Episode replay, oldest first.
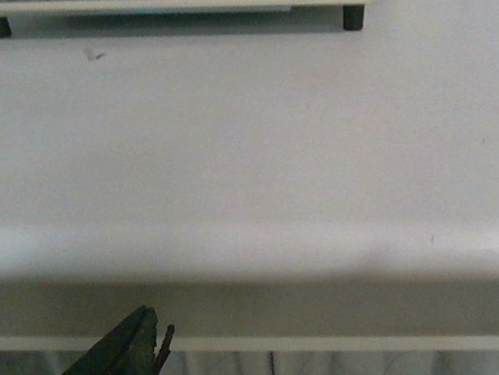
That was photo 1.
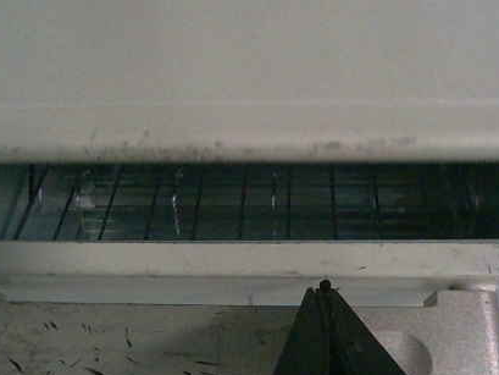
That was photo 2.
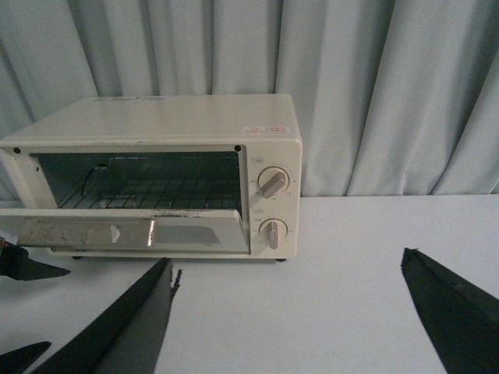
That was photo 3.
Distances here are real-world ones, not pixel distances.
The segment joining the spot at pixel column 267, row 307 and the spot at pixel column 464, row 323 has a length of 0.32 m.
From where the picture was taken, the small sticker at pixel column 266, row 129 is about 0.35 m away.
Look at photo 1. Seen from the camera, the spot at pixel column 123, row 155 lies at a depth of 0.31 m.
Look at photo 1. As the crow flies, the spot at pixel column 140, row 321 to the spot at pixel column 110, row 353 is 0.01 m.
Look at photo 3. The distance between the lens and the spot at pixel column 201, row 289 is 0.40 m.
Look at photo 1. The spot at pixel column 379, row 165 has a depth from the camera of 0.27 m.
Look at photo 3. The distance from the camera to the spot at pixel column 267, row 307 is 0.38 m.
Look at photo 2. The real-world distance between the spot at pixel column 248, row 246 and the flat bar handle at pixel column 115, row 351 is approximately 0.04 m.
